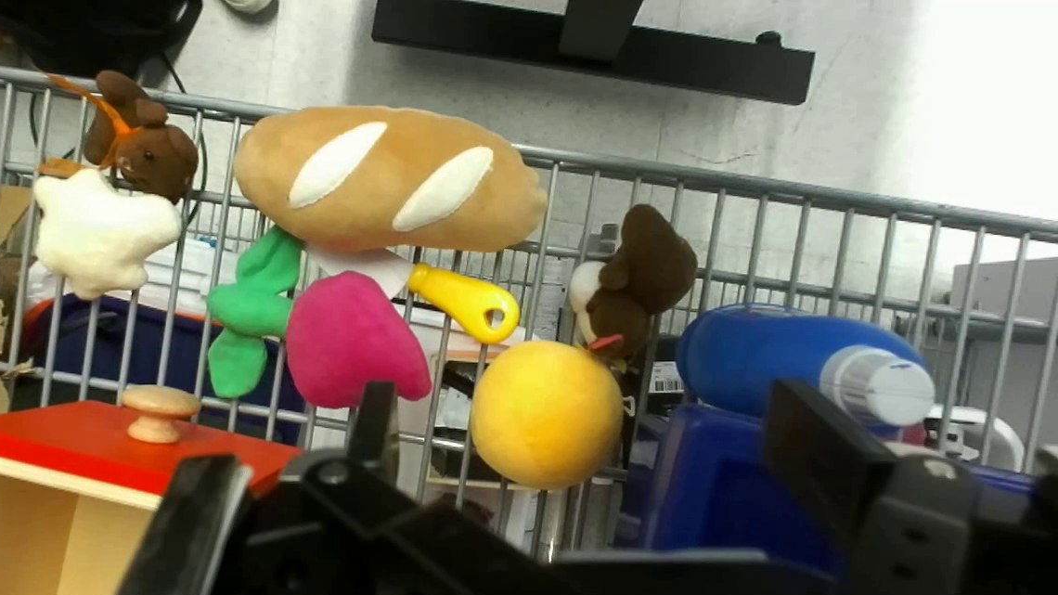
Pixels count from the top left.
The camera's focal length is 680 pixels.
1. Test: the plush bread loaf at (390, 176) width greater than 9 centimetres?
No.
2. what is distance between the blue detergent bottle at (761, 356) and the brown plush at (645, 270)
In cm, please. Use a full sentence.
The Euclidean distance from the blue detergent bottle at (761, 356) to the brown plush at (645, 270) measures 6.3 centimetres.
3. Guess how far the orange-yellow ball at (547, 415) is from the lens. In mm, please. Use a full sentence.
From the viewpoint of this photo, the orange-yellow ball at (547, 415) is 282 millimetres away.
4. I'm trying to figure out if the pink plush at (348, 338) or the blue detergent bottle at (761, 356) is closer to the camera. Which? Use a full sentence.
Between the pink plush at (348, 338) and the blue detergent bottle at (761, 356), the one closer to the camera is the blue detergent bottle.
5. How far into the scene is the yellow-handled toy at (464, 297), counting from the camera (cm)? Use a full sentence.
The camera sees the yellow-handled toy at (464, 297) at a depth of 32.3 centimetres.
